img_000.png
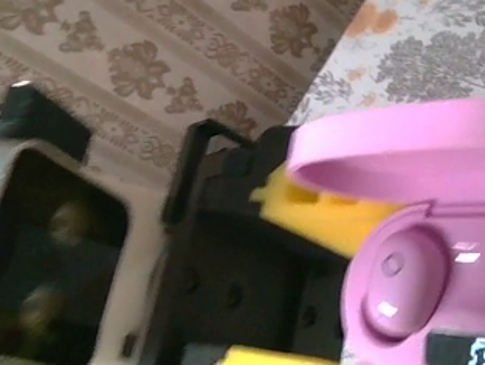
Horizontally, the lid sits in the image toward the right.
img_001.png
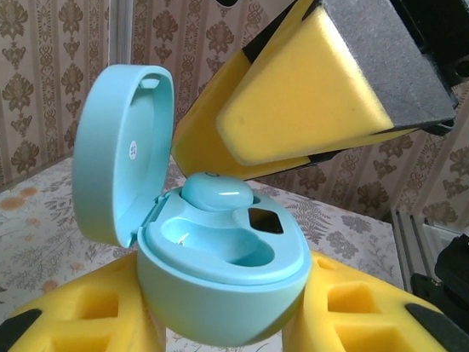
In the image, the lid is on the left.
